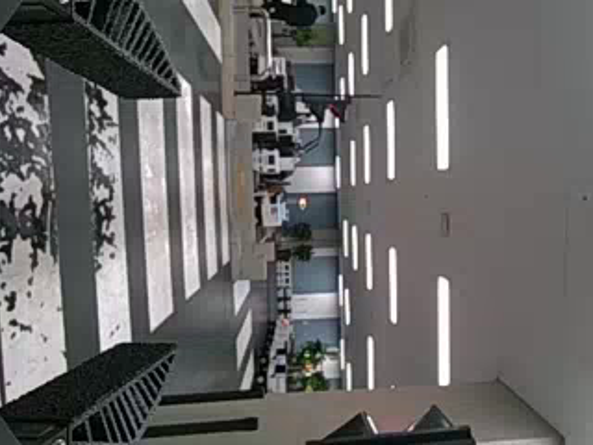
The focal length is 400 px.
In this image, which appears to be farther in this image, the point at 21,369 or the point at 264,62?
the point at 264,62

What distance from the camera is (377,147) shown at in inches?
317.69

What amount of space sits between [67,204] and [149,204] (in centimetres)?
110.8

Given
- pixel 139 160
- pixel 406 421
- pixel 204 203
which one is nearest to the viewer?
pixel 406 421

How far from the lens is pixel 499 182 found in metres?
2.974

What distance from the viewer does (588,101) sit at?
197.7cm

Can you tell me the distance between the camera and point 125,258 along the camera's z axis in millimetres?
2829

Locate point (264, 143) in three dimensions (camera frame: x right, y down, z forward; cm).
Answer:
(-75.4, -189.9, 978.7)

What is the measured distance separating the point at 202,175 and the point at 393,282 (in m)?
3.678

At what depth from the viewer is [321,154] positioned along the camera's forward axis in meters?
16.010

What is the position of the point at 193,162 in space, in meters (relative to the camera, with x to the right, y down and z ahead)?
(-1.142, -0.679, 4.642)

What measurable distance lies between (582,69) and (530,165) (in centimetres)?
69.1

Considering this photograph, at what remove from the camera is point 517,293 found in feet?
9.051

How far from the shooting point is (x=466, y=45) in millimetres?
3523

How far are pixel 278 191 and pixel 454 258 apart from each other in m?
6.735

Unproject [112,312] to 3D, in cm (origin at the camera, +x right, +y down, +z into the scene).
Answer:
(-114.0, 56.1, 261.2)

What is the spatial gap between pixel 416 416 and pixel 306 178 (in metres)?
13.792

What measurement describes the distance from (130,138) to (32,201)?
1187mm

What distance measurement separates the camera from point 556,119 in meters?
2.236

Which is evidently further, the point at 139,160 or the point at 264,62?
the point at 264,62

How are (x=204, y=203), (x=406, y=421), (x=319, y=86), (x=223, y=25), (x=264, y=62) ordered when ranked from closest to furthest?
(x=406, y=421) → (x=204, y=203) → (x=223, y=25) → (x=264, y=62) → (x=319, y=86)

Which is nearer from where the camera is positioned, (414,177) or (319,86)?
(414,177)

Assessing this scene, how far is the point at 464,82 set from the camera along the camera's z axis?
359.4 centimetres
